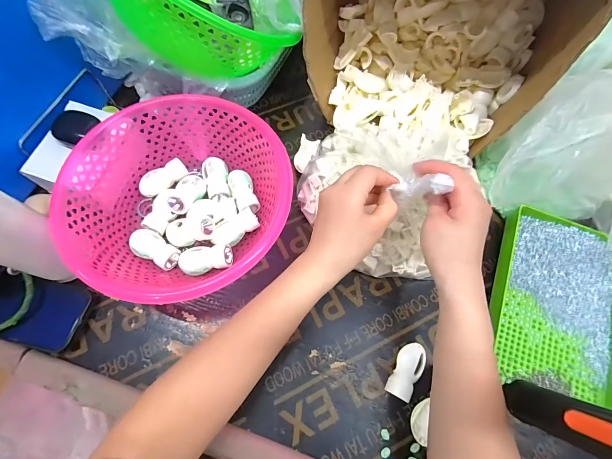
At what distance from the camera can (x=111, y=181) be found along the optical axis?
40.3cm

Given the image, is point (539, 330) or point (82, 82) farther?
point (82, 82)

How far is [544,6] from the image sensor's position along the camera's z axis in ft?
1.397

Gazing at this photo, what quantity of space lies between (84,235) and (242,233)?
17.6 centimetres

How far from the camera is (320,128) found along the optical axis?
20.05 inches

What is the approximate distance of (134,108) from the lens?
1.268 ft

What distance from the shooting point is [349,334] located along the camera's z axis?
1.269ft

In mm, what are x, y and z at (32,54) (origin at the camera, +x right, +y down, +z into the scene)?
(-324, -208, 367)

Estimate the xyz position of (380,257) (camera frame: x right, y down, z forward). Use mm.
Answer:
(93, 36, 389)

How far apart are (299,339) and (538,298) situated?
0.998 ft

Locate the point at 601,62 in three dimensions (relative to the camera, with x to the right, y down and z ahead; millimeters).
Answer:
(456, -258, 477)

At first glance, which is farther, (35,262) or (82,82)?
(82,82)

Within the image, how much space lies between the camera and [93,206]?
0.378 meters

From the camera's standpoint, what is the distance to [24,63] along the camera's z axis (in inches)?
14.24

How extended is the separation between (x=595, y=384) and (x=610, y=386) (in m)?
0.013

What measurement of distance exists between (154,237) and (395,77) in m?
0.416

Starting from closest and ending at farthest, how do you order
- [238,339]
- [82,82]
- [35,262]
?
[238,339] < [35,262] < [82,82]

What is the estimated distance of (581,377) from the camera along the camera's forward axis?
0.360 metres

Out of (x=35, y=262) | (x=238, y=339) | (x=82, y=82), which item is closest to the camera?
(x=238, y=339)

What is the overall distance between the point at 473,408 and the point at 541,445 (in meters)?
0.165

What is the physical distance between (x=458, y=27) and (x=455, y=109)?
4.19 inches

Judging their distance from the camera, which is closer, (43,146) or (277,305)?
(277,305)

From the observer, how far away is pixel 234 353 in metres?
0.287
